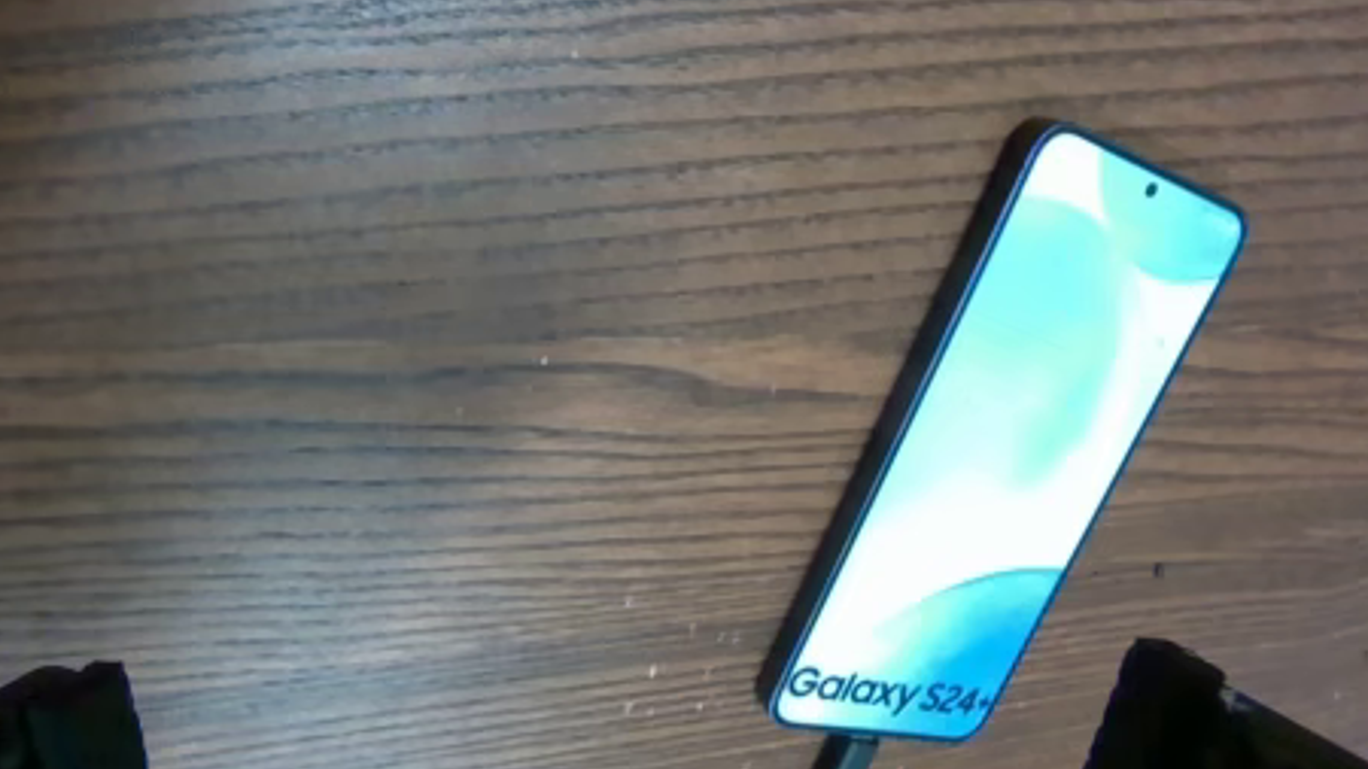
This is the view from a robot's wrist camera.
Q: real length of the phone @ (1105, 244) (centimeters)? Just the number.
A: 15.7
